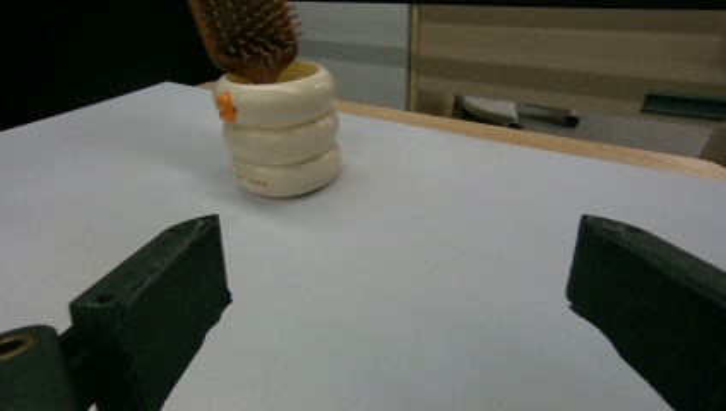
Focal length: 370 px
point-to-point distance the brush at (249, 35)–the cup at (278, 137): 9 cm
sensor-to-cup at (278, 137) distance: 30 cm
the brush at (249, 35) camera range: 30 cm
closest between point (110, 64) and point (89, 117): point (89, 117)
